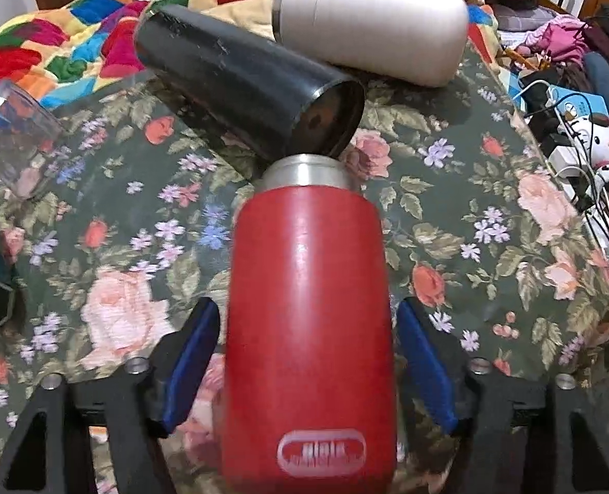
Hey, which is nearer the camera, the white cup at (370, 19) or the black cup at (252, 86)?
The black cup
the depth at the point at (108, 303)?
14 cm
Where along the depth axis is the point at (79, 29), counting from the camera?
50 cm
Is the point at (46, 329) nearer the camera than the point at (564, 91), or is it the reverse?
The point at (46, 329)
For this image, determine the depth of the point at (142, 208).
17 cm
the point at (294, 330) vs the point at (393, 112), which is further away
The point at (393, 112)
